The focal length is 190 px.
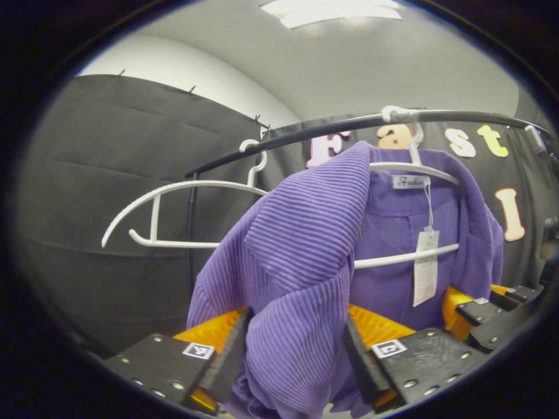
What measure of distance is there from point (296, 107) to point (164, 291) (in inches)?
109.38

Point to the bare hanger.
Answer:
(172, 212)

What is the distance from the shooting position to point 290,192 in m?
0.124

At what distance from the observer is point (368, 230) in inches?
6.85

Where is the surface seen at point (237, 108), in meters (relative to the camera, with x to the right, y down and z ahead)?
(-0.371, -0.992, 1.366)

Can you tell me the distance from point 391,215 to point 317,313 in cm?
14.0

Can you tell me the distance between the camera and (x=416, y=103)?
5.499ft

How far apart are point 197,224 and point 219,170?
1.277ft

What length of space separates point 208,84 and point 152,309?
1.790 m

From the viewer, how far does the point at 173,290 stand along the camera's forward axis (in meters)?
0.749

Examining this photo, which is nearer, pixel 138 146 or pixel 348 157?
pixel 348 157

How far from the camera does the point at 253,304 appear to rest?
0.121 meters

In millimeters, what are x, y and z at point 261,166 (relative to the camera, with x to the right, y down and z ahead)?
(-33, -90, 336)

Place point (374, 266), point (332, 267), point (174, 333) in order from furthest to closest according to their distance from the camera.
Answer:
point (174, 333)
point (374, 266)
point (332, 267)

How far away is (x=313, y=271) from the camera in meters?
0.097

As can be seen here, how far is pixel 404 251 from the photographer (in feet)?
0.530

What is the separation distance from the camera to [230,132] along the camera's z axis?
1152 millimetres

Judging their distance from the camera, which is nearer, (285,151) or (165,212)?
(165,212)
